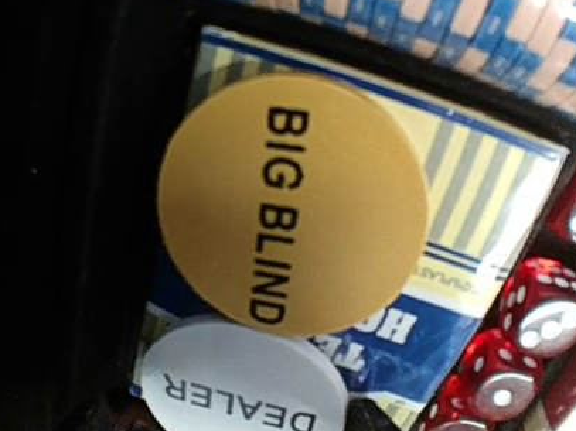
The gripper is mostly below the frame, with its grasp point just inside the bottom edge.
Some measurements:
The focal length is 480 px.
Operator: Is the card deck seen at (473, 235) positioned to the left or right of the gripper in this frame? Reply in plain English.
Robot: To reach the card deck seen at (473, 235), the hand has to go right.
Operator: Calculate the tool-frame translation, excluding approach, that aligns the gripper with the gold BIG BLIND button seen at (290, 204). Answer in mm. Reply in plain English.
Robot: Aligning the claw with the gold BIG BLIND button seen at (290, 204) in gripper coordinates takes 10 millimeters right and 51 millimeters up.
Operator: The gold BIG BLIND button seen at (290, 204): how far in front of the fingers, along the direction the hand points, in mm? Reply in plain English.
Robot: Measured along the approach axis, the fingertips are short of the gold BIG BLIND button seen at (290, 204) by 6 millimeters.
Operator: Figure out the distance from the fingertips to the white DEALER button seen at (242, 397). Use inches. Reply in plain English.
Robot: The distance from the fingertips to the white DEALER button seen at (242, 397) is 0.3 inches.
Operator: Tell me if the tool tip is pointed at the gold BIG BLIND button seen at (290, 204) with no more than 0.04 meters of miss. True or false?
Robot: False
